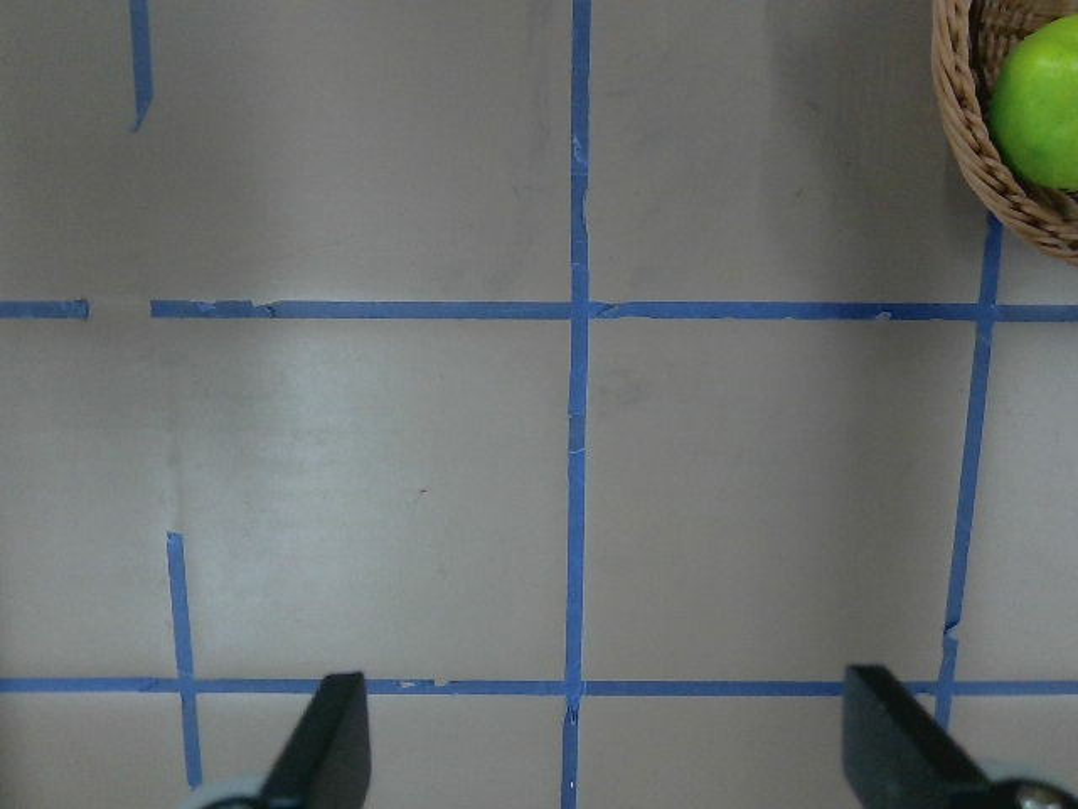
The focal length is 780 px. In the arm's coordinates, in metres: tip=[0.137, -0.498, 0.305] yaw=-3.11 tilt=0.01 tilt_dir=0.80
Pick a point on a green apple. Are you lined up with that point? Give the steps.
Green apple: pixel (1035, 100)
Where the gripper would land: (568, 440)
Error right in the image ≈ 0.218 m
Error up in the image ≈ 0.168 m
Image right, in the arm's axes = (cos(yaw), sin(yaw)) = (cos(-3.11), sin(-3.11)) = (-1.000, -0.032)
Image up, in the arm's axes = (-sin(yaw), cos(yaw)) = (0.032, -1.000)
Move = error right × image right + error up × image up = 0.218 × (-1.000, -0.032) + 0.168 × (0.032, -1.000) = (-0.213, -0.175) m
New position = tip + move = (0.137, -0.498) + (-0.213, -0.175) = (-0.076, -0.673) m
Length of the move = √((-0.213)² + (-0.175)²) = 0.276 m
Lined up (within 0.02 m)? 0.276 ≥ 0.02, so no
